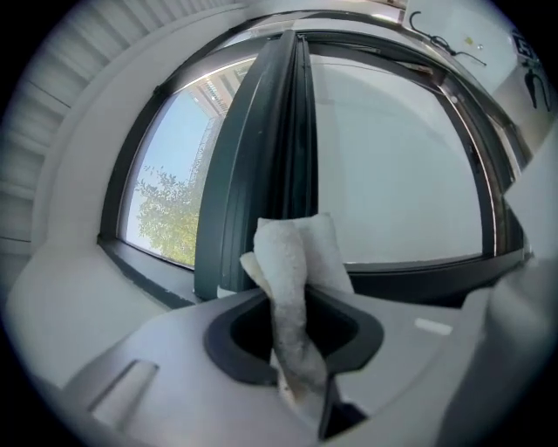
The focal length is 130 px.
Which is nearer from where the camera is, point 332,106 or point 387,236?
point 387,236

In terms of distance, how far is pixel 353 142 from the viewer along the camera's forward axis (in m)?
0.235

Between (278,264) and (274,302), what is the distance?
1.14 inches

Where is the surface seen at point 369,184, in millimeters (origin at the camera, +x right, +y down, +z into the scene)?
(166, -69, 221)

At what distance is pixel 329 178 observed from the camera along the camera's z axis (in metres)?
0.220

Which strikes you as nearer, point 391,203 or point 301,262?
point 301,262

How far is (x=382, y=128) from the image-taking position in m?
0.242

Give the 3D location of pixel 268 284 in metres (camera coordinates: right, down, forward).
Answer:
(-0.010, 0.048, 0.092)

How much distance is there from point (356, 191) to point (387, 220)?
84 millimetres

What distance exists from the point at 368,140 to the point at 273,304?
0.344 meters

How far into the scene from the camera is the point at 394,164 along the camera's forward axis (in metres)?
0.228

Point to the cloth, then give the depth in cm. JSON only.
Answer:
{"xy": [296, 287], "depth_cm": 8.9}

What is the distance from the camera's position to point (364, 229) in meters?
0.207

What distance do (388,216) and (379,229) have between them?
36mm

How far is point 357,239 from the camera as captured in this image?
203mm

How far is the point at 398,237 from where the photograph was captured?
204mm

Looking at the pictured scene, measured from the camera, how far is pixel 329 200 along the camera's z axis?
21.4 centimetres

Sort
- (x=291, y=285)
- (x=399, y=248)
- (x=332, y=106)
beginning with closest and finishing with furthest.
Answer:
(x=291, y=285) → (x=399, y=248) → (x=332, y=106)
